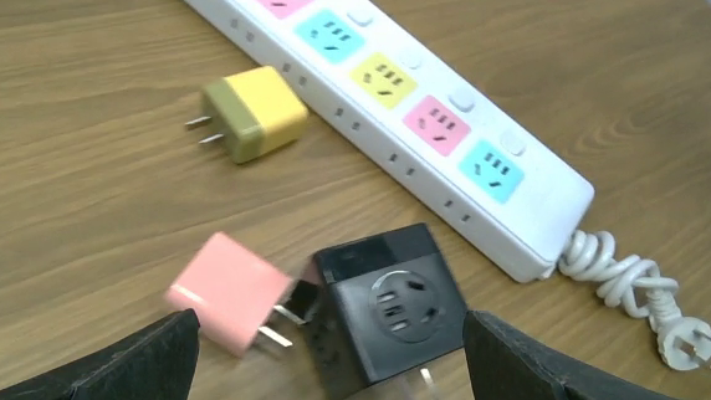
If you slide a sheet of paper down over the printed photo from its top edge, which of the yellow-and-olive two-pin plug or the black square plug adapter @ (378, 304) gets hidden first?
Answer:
the yellow-and-olive two-pin plug
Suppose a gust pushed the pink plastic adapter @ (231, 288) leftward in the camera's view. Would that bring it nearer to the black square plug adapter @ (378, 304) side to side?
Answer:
no
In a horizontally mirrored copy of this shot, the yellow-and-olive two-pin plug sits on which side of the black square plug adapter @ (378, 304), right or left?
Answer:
right
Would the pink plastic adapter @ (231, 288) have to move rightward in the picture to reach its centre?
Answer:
yes
